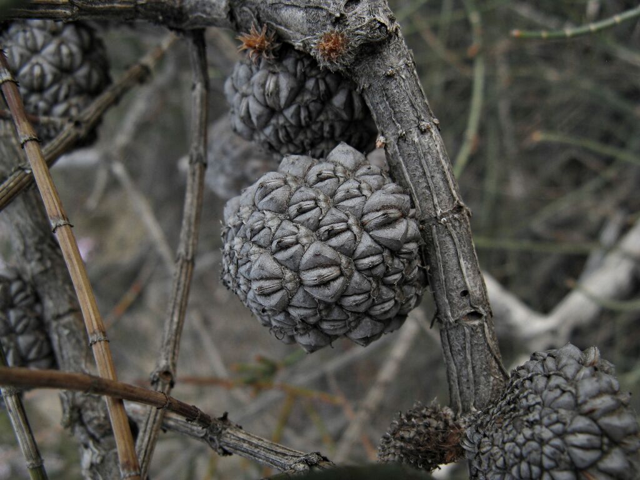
Work out how far the knot on branch @ (218,433) is from the rusty brown flower tuft @ (258,43). No need to be exact. Answer: 5 centimetres
What's the range from the camera to the thick woody branch @ (435,219)? No need to be exact. Answer: 10 centimetres
Roughly how far is the thick woody branch @ (435,219) from point (359,125) in the actual scene? No need to be exact. Answer: 2 centimetres
Can you measure point (65,327) to the large gray seed cone @ (324,250)? No need to be exact. Answer: 5 centimetres
what depth is the large gray seed cone @ (324,250) at
No need to be exact. Answer: 9 centimetres
What depth would a depth sensor at the camera report for the rusty brown flower tuft @ (258,43)? No need to be exact. Answer: 10 centimetres
What's the straight distance from point (477,365) over to point (45,289)? No need to be exact. Answer: 6 centimetres
